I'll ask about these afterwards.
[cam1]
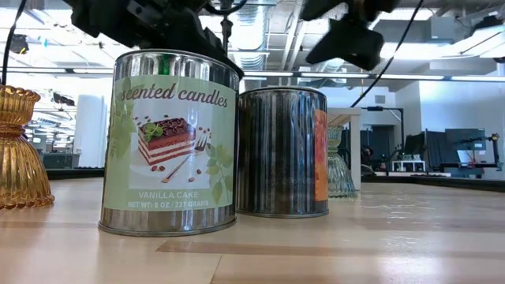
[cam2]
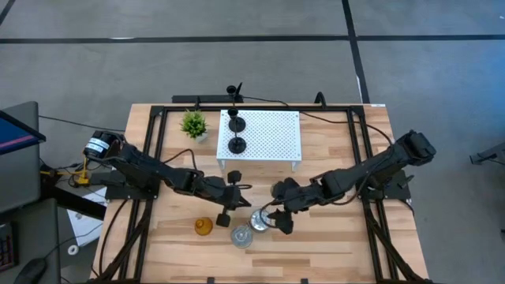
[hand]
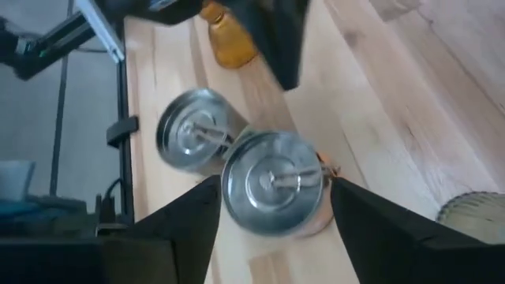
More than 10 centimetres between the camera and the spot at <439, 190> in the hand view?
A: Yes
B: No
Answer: A: Yes
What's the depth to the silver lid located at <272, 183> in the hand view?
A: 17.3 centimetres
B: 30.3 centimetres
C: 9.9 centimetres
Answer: A: 17.3 centimetres
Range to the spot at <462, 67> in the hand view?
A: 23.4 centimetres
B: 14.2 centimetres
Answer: A: 23.4 centimetres
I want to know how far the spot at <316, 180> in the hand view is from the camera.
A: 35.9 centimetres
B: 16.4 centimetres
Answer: B: 16.4 centimetres
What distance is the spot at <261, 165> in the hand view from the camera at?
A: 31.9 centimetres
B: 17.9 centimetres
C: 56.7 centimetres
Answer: B: 17.9 centimetres
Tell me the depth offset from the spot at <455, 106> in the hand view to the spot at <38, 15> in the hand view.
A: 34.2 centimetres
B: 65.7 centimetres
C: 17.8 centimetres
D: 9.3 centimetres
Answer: A: 34.2 centimetres
